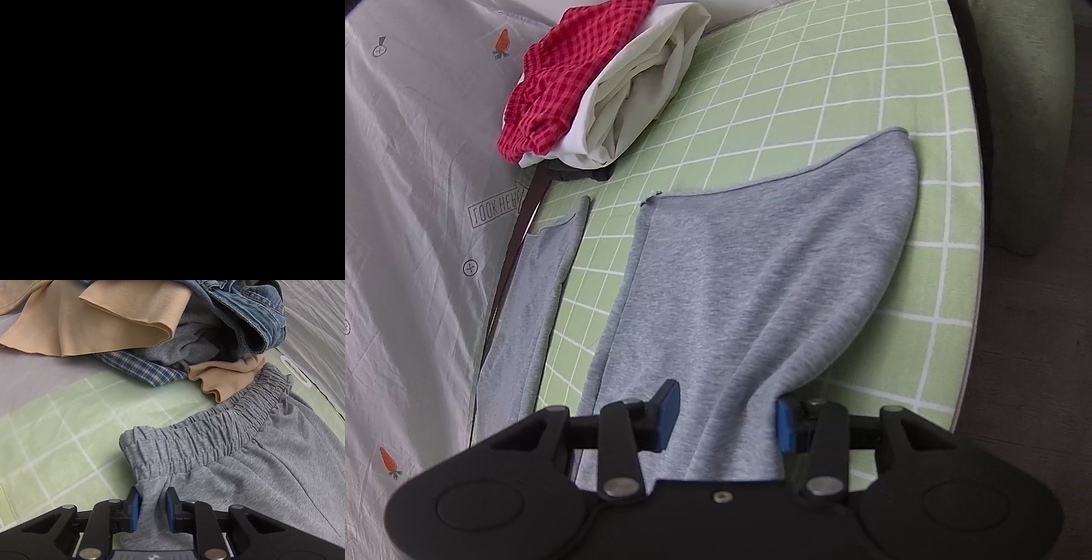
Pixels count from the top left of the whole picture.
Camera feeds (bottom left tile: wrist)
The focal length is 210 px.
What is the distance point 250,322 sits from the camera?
0.198 metres

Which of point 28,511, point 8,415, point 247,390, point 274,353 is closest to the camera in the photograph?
point 28,511

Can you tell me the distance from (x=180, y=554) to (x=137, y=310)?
8.52 inches

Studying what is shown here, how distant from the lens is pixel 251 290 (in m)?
0.220

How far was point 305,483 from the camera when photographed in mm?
205

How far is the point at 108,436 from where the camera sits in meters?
0.188

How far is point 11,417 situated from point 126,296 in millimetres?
172

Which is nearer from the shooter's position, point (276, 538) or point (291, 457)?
point (276, 538)

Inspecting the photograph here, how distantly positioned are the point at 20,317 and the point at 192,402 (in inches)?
11.62

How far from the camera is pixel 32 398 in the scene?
18.4cm

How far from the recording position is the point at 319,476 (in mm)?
224

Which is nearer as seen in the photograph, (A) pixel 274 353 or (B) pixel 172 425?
(B) pixel 172 425

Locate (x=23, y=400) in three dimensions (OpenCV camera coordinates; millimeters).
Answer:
(-151, -24, 179)

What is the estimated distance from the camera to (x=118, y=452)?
183 millimetres

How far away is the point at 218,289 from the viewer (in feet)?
0.701

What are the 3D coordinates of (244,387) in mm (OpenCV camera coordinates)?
(105, -49, 296)

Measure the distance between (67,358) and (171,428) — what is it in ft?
0.516
